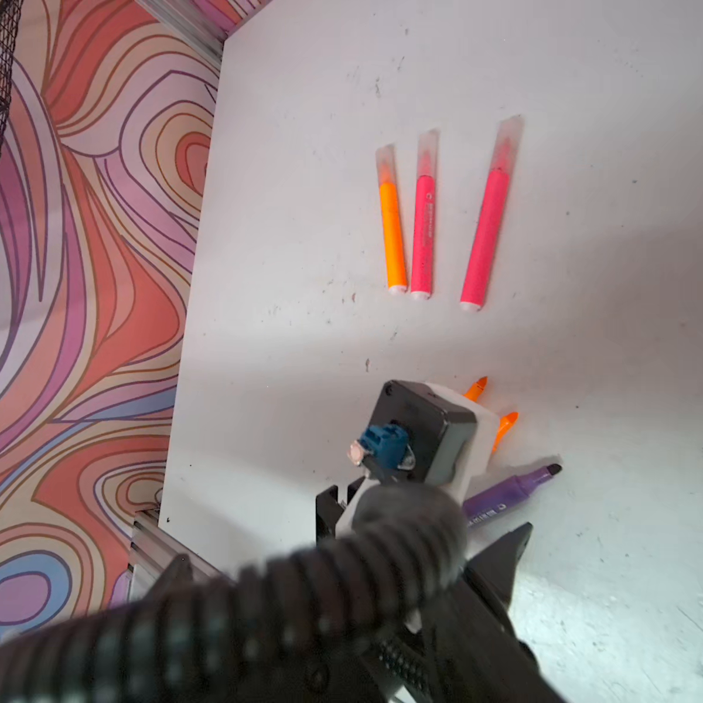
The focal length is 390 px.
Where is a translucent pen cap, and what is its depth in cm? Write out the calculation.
Pixel: (429, 140)
Edges: (426, 175), (428, 130)
Apparent size = √((428 − 426)² + (175 − 130)²) = 45 px
Real size ≈ 4.0 cm
Depth = focal length × real size / apparent size = 390 × 4.0 / 45 = 34.7 cm
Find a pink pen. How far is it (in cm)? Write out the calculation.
Pixel: (472, 301)
Edges: (470, 310), (512, 117)
Apparent size = √((512 − 470)² + (310 − 117)²) = 198 px
Real size ≈ 14.4 cm
Depth = focal length × real size / apparent size = 390 × 14.4 / 198 = 28.4 cm
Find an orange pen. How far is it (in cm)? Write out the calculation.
Pixel: (386, 157)
Edges: (383, 147), (398, 294)
Apparent size = √((398 − 383)² + (294 − 147)²) = 148 px
Real size ≈ 14.3 cm
Depth = focal length × real size / apparent size = 390 × 14.3 / 148 = 37.7 cm
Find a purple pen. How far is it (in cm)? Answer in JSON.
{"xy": [484, 506], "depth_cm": 26.5}
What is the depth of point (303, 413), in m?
0.403
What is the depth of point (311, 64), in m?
0.473
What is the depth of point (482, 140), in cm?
31.6
